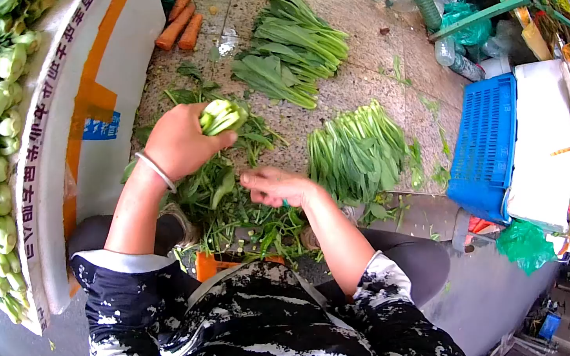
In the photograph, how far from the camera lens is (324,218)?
0.386 metres

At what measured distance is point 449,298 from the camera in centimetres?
119.0

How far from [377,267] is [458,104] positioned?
0.884 meters

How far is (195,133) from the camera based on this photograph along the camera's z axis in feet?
0.791

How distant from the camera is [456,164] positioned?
2.553 feet

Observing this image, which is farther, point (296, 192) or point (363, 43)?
point (363, 43)

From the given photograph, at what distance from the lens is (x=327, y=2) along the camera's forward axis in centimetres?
61.0

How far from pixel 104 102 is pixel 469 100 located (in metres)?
1.183

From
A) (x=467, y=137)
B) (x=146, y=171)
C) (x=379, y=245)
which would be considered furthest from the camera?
(x=467, y=137)

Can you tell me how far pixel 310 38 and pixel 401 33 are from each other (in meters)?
0.472

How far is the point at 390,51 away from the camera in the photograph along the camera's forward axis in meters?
0.688

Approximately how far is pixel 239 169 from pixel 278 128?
140mm

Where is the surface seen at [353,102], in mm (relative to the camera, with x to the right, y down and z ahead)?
(196, -219, 656)

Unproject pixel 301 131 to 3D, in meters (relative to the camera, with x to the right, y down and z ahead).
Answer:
(0.043, -0.121, 0.617)

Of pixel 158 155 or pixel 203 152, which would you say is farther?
pixel 203 152

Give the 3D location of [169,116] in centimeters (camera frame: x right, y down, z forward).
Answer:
(-12.1, -6.5, 22.8)

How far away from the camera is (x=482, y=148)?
0.655 m

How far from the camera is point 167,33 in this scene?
45.9 cm

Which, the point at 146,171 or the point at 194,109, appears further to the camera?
the point at 194,109

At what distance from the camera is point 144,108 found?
503mm

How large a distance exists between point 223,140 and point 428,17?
0.908 meters

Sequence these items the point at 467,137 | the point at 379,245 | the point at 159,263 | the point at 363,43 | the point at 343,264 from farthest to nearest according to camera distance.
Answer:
the point at 467,137, the point at 363,43, the point at 379,245, the point at 343,264, the point at 159,263

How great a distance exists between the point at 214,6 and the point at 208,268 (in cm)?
75.6
